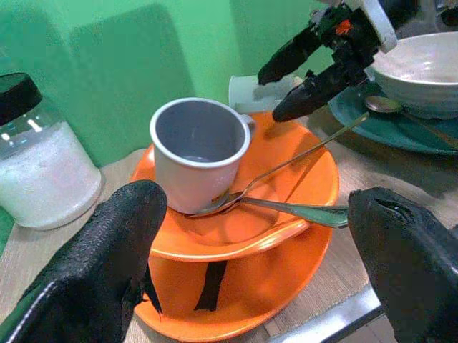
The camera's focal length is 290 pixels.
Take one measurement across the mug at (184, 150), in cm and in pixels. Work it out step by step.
True size ≈ 7.8 cm
Edge pixels: (150, 134), (236, 174)
Size in the image = √((236 − 150)² + (174 − 134)²) = 95 px
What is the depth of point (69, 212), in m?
0.327
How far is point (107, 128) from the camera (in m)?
0.392
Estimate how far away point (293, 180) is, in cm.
26.9
